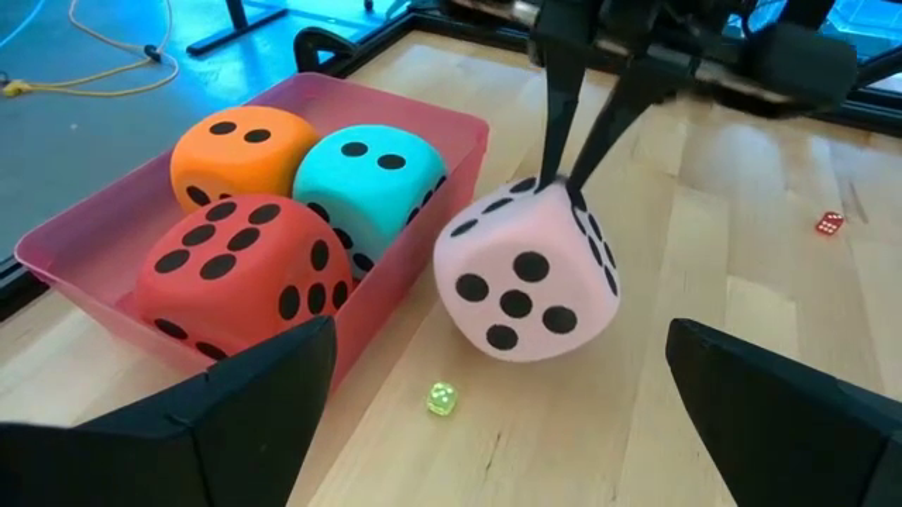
Is the translucent pink plastic tray at (85, 254) to the gripper's left or to its right? Use a full sentence. -> For alignment with the translucent pink plastic tray at (85, 254), the direction of travel is left.
how far do I still have to push forward to be even with the translucent pink plastic tray at (85, 254)
Use a full sentence. -> Looking down the gripper's axis, the fingertips are behind the translucent pink plastic tray at (85, 254) by 7.0 in.
